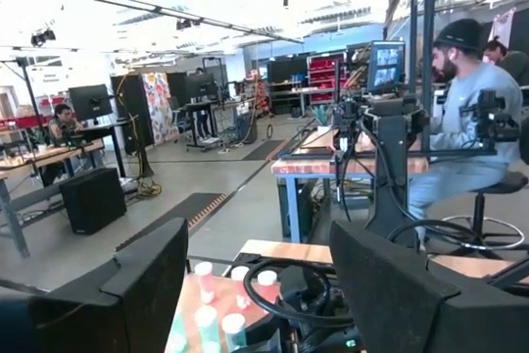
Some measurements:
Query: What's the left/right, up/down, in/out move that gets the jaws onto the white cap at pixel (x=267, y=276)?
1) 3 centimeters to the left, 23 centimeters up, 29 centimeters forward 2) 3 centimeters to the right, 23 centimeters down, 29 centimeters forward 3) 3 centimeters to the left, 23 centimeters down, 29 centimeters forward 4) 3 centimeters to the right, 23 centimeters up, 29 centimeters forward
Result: 2
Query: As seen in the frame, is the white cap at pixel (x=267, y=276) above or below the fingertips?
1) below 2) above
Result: 1
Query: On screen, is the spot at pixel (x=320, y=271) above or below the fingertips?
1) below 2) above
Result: 1
